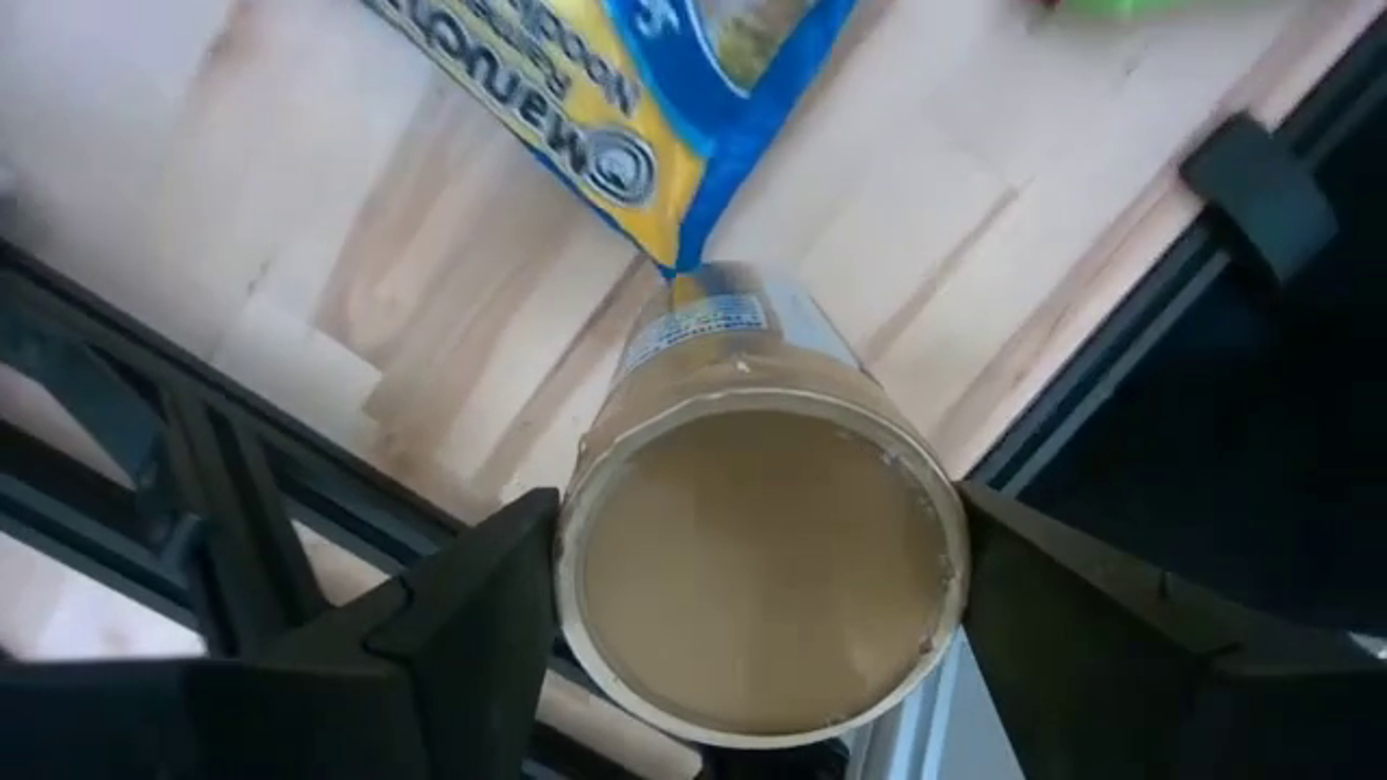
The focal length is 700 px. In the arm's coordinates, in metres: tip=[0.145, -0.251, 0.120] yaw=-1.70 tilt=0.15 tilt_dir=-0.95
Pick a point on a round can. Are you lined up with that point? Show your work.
Round can: at (763, 564)
Spot straight below the gripper: (763, 519)
Gap right in the image ≈ -0.002 m
Gap up in the image ≈ -0.003 m
Image right, in the arm's axes = (cos(yaw), sin(yaw)) = (cos(-1.70), sin(-1.70)) = (-0.129, -0.992)
Image up, in the arm's axes = (-sin(yaw), cos(yaw)) = (0.992, -0.129)
Move = gap right × image right + gap up × image up = -0.002 × (-0.129, -0.992) + (-0.003) × (0.992, -0.129) = (-0.003, 0.002) m
Goal = tip + move = (0.145, -0.251) + (-0.003, 0.002) = (0.142, -0.249) m
Length of the move = √((-0.003)² + 0.002²) = 0.004 m
Lined up (within 0.02 m)? 0.004 < 0.02, so yes
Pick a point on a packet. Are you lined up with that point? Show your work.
Packet: at (642, 87)
Spot straight below the gripper: (763, 519)
Gap right in the image ≈ -0.015 m
Gap up in the image ≈ 0.078 m
Image right, in the arm's axes = (cos(yaw), sin(yaw)) = (cos(-1.70), sin(-1.70)) = (-0.129, -0.992)
Image up, in the arm's axes = (-sin(yaw), cos(yaw)) = (0.992, -0.129)
Move = gap right × image right + gap up × image up = -0.015 × (-0.129, -0.992) + 0.078 × (0.992, -0.129) = (0.079, 0.005) m
Goal = tip + move = (0.145, -0.251) + (0.079, 0.005) = (0.224, -0.246) m
Length of the move = √(0.079² + 0.005²) = 0.079 m
Lined up (within 0.02 m)? 0.079 ≥ 0.02, so no
